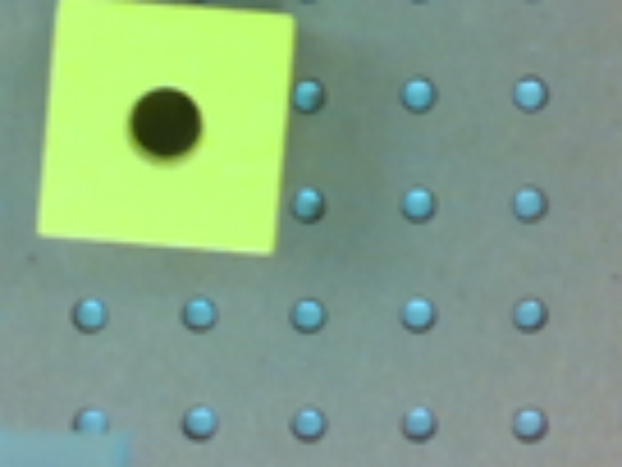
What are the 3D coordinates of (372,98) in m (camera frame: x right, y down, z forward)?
(0.014, -0.030, 0.316)

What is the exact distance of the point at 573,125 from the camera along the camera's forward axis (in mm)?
320

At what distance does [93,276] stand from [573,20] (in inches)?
4.81

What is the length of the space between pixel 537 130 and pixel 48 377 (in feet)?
0.41

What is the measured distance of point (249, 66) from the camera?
28.4cm

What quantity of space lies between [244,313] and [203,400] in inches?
0.86

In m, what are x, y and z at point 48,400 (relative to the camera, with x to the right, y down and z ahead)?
(-0.060, 0.038, 0.319)

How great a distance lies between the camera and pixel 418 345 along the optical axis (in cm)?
32.3

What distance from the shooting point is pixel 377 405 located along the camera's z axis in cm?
32.4

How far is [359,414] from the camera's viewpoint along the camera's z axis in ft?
1.06

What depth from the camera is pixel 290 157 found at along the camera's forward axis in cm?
31.6

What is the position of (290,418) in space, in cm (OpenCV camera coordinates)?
(-0.5, 4.2, 32.3)

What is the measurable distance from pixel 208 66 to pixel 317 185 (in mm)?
47

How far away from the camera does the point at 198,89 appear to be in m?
0.28

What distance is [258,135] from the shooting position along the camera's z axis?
0.29m

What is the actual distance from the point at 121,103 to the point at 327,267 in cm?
6.5

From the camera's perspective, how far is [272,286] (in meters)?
0.32

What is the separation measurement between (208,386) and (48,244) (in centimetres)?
4.8
